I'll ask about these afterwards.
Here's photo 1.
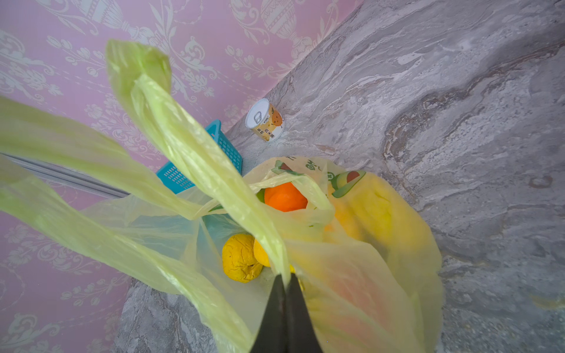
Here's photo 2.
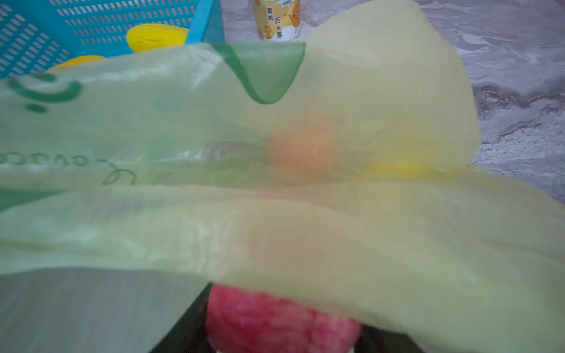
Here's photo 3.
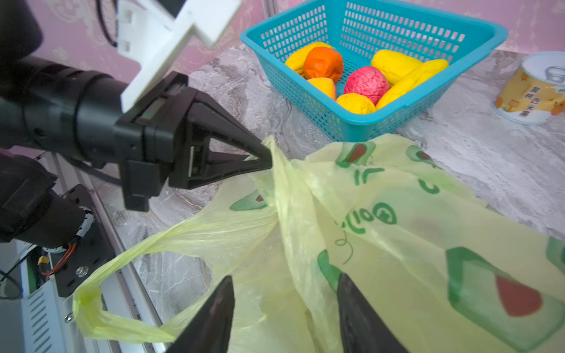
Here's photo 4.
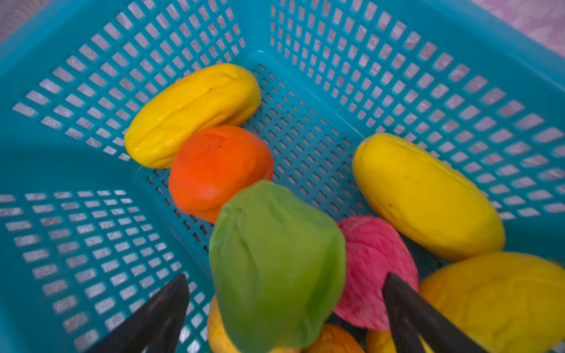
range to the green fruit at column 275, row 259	0.080 m.
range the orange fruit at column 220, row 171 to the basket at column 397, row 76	0.133 m.
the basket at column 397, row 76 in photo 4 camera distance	0.134 m.
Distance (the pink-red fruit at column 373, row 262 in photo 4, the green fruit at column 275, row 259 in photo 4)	0.069 m.
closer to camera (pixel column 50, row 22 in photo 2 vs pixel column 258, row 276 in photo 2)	Pixel column 258, row 276 in photo 2.
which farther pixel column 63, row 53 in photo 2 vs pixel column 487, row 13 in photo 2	Pixel column 63, row 53 in photo 2.
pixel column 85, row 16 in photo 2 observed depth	0.329 m.
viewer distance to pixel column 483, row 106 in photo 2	0.242 m.
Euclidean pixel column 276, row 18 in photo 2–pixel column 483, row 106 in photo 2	0.294 m.
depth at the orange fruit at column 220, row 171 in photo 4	0.128 m.
